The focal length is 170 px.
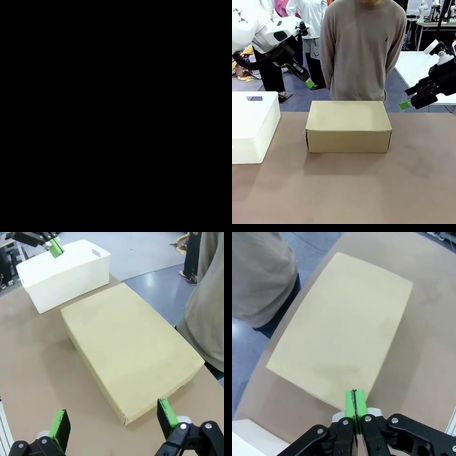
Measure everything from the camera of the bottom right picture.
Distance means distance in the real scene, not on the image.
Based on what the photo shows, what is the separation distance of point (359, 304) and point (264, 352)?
311 mm

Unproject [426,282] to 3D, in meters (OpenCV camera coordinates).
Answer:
(0.289, -0.217, 0.521)

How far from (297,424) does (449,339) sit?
1.708 ft

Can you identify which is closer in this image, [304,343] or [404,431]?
[404,431]

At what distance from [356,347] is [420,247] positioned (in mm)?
534

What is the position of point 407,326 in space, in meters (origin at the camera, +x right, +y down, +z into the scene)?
(0.190, -0.053, 0.481)

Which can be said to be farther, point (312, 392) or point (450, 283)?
point (450, 283)

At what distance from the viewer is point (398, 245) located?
0.56 metres

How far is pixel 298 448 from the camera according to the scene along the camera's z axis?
80 mm

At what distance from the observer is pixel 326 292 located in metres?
0.37

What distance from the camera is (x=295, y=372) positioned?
0.33 meters

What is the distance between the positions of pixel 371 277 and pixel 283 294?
1.186 feet

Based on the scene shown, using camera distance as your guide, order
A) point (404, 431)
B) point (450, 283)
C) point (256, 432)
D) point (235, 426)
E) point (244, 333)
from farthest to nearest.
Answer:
1. point (244, 333)
2. point (450, 283)
3. point (256, 432)
4. point (235, 426)
5. point (404, 431)

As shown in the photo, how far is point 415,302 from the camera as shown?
500mm

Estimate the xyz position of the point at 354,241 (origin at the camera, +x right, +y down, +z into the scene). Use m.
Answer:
(0.041, -0.391, 0.566)

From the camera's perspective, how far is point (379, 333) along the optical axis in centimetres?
34.9

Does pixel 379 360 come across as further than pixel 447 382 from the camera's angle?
No

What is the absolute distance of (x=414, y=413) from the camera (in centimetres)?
42.0

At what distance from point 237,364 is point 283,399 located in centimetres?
134.8

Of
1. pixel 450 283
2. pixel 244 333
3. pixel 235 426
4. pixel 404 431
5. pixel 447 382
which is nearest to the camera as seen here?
pixel 404 431

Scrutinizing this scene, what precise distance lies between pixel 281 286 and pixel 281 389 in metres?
0.35

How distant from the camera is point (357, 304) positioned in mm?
365

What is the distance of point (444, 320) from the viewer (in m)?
0.49
